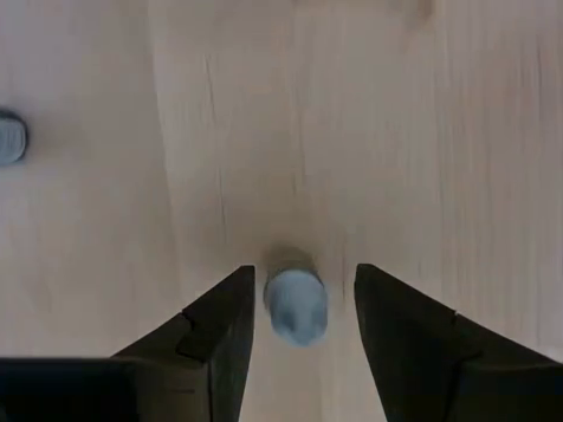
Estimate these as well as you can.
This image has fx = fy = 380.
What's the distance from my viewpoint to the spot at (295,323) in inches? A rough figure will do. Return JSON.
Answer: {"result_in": 4}
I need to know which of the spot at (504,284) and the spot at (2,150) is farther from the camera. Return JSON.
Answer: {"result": "spot at (504,284)"}
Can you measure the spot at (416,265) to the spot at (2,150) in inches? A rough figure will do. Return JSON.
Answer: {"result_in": 6}
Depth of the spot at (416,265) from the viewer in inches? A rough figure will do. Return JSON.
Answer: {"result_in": 5}
